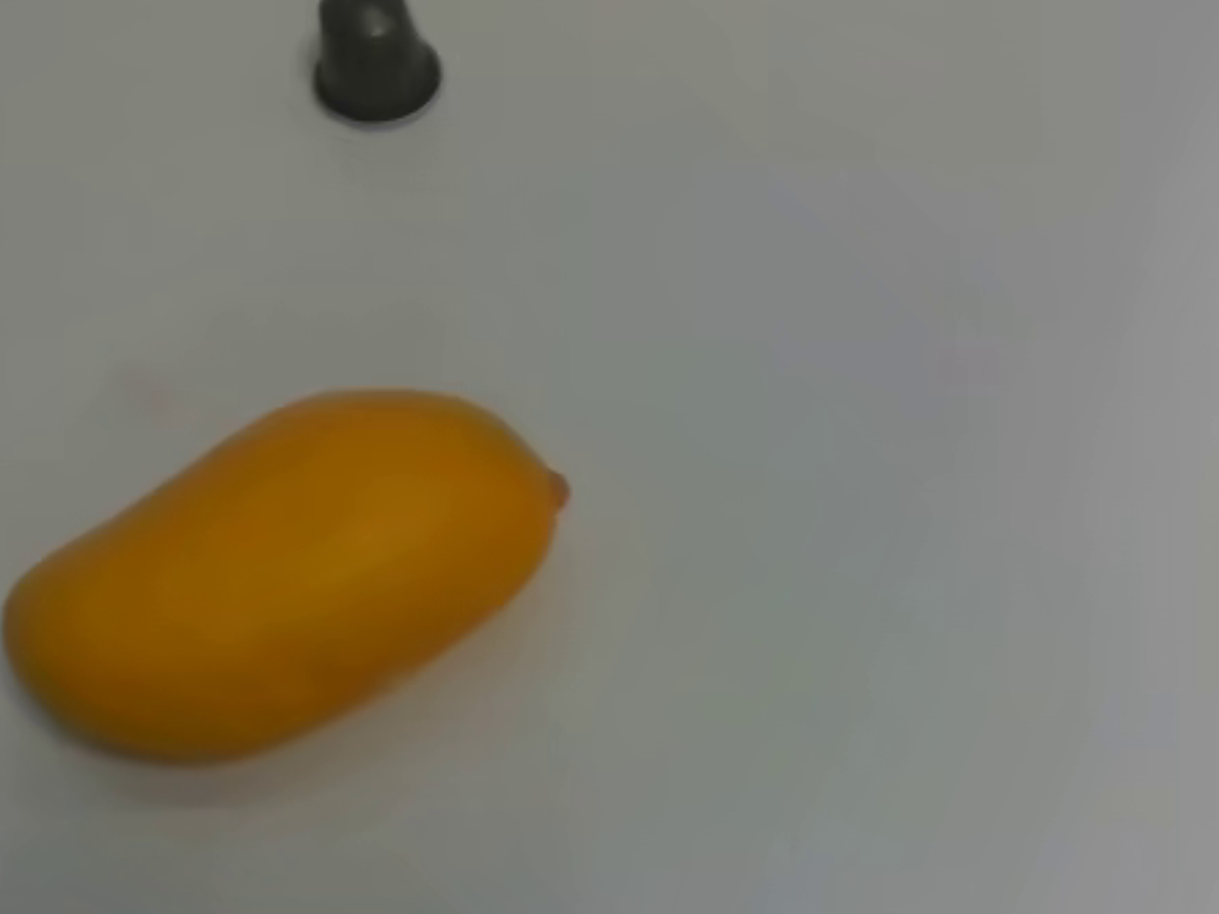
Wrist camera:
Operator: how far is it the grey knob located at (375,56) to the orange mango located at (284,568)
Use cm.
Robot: ~17.6 cm
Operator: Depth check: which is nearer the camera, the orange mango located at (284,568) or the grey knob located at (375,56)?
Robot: The orange mango.
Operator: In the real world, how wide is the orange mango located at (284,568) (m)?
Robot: I'd estimate 0.063 m.
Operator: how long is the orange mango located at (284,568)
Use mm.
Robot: About 115 mm, I think.
